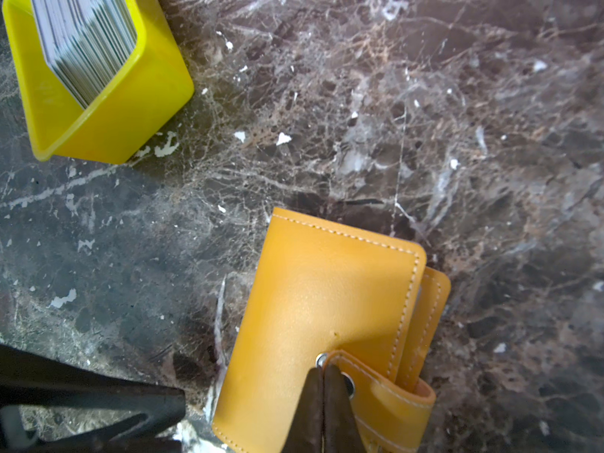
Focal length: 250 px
Looking at the bright yellow tray near (119, 117) and pixel (305, 317), what sits nearer the lens is pixel (305, 317).
From the lens, pixel (35, 293) is about 22 cm away.
The extra depth of pixel (75, 304) over the credit cards near (83, 42) is 6 cm.
The credit cards near (83, 42) and the bright yellow tray near (119, 117) sit about 3 cm from each other.
distance from pixel (550, 294) to pixel (309, 133) is roughly 12 cm
The camera sees pixel (471, 351) at a depth of 9 cm.
Between pixel (550, 294) and pixel (309, 133), the greater distance from the camera belongs to pixel (309, 133).
Measured in 3D, the distance from pixel (35, 293) to pixel (259, 33) is 25 cm.
